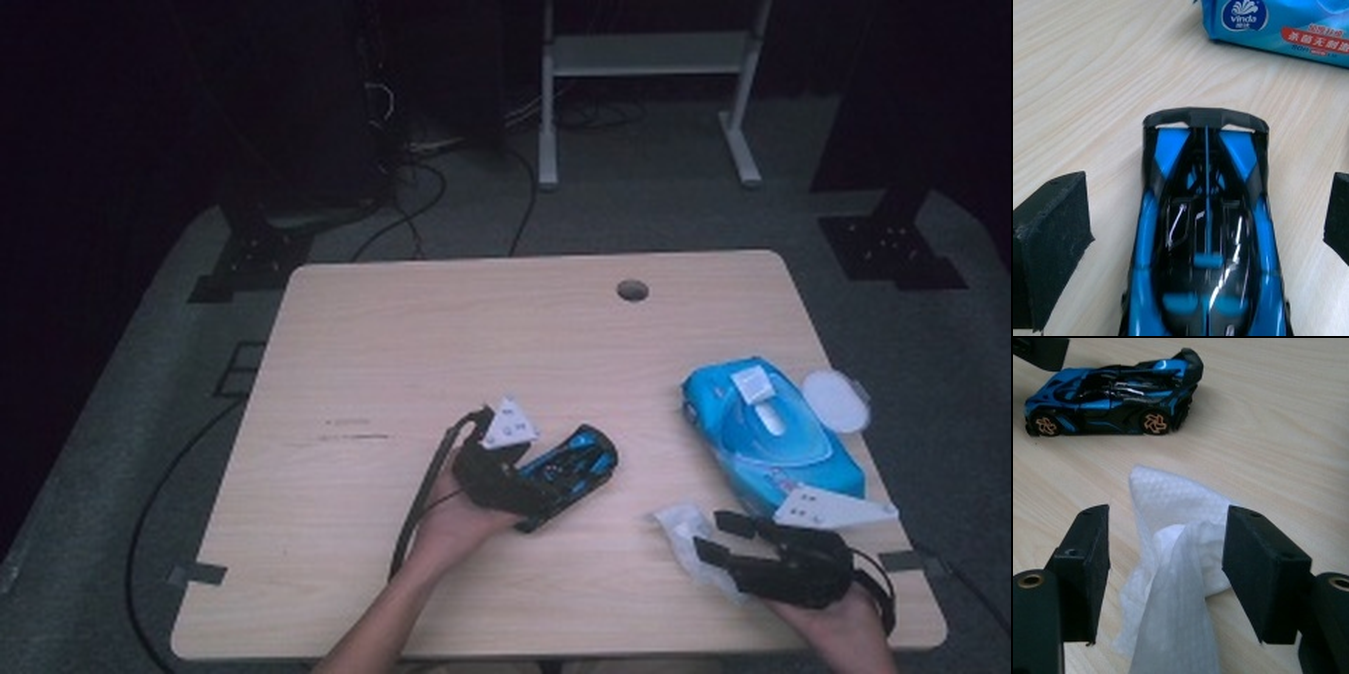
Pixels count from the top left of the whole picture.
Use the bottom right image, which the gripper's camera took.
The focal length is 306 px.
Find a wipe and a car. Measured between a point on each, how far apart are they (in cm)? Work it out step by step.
Wipe: pixel (1170, 512), depth ≈ 12.7 cm
Car: pixel (1113, 401), depth ≈ 22.1 cm
Difference in the image plane ≈ 8.4 cm
Depth difference = 22.1 − 12.7 = 9.4 cm
Straight-line distance = √(difference in the image plane² + depth difference²) = √(8.4² + 9.4²) = 12.6 cm
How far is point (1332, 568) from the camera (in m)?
0.142
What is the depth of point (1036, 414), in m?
0.237
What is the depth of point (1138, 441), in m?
0.227
